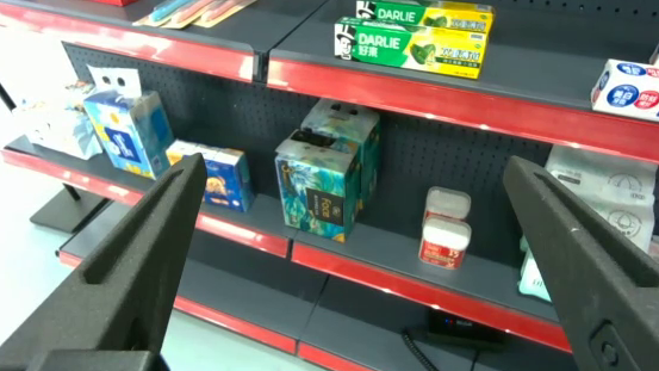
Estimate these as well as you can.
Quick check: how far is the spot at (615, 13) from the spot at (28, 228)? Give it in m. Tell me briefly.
It's about 1.784m.
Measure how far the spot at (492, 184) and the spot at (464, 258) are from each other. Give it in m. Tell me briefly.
Roughly 0.171m in a straight line.
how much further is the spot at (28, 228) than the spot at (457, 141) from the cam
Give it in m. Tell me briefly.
Roughly 0.631m.
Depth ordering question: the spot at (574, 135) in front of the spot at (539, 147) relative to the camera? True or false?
True
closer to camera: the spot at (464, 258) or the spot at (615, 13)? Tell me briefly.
The spot at (615, 13).
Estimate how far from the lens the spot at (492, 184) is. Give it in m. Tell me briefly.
Somewhere near 0.805m.
